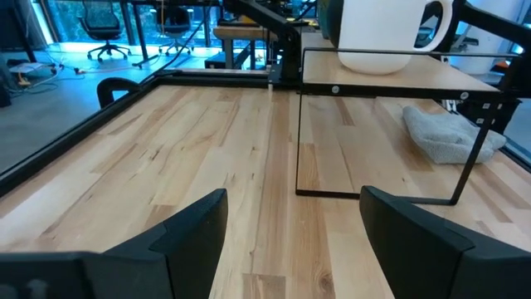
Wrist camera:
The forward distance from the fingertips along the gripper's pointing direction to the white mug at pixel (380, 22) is 220 millimetres.
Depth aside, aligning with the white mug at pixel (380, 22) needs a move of 109 millimetres to the right and 89 millimetres up.
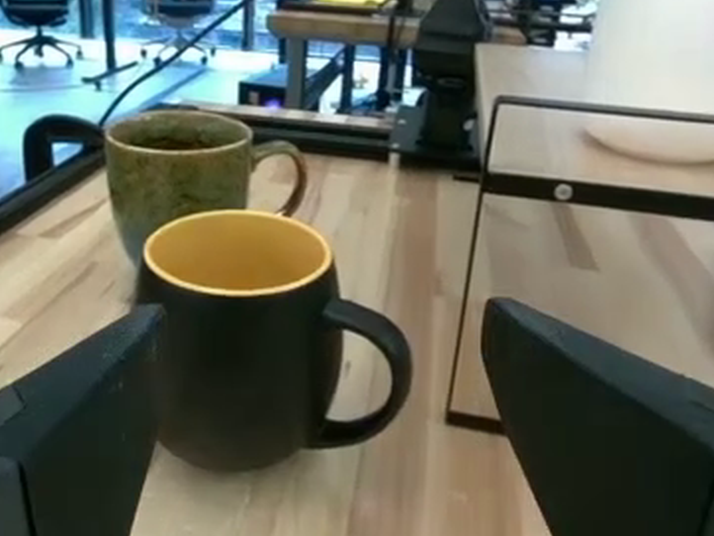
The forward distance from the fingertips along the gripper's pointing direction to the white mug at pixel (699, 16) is 206 millimetres.
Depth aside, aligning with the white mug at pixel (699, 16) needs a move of 187 millimetres to the right and 43 millimetres up.
